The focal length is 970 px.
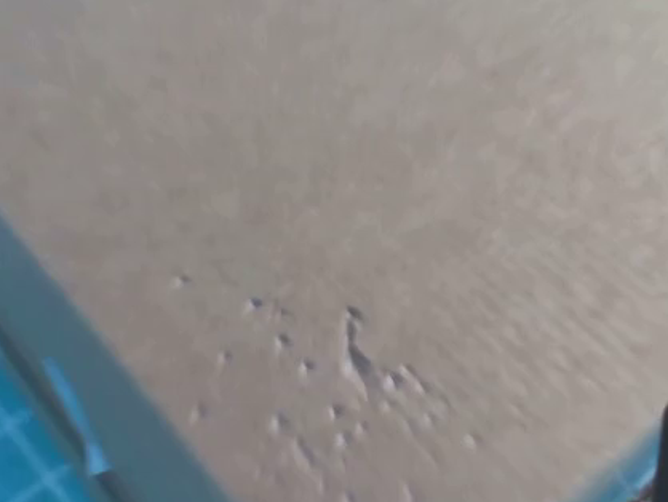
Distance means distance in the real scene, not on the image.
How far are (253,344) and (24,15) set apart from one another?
12.1 cm

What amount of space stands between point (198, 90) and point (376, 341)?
8.5 centimetres

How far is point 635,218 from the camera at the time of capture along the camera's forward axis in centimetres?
22.5

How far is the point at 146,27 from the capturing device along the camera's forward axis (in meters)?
0.262

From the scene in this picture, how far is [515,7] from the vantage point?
0.265m

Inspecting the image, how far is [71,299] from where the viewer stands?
21.7 centimetres

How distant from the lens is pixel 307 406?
0.199 m

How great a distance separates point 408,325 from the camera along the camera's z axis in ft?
0.686

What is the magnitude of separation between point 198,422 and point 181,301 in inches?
1.16

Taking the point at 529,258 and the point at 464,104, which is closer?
the point at 529,258

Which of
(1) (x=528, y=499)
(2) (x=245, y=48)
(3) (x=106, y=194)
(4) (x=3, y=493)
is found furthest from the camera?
(4) (x=3, y=493)

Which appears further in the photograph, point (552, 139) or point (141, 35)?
point (141, 35)

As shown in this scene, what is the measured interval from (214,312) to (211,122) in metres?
0.055

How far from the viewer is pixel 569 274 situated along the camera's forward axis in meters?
0.216

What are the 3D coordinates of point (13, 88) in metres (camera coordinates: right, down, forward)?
(-0.081, -0.041, 0.251)

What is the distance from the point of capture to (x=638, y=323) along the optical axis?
21.0 cm

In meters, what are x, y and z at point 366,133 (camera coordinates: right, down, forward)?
(0.008, -0.029, 0.240)

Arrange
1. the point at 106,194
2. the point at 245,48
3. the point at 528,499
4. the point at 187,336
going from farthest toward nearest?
the point at 245,48 > the point at 106,194 > the point at 187,336 > the point at 528,499

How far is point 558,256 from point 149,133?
10.3cm

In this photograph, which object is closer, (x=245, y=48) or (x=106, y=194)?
(x=106, y=194)

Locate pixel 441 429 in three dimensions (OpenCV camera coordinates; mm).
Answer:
(22, 36, 195)

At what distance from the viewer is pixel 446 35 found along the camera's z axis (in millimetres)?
259

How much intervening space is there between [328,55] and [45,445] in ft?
1.166
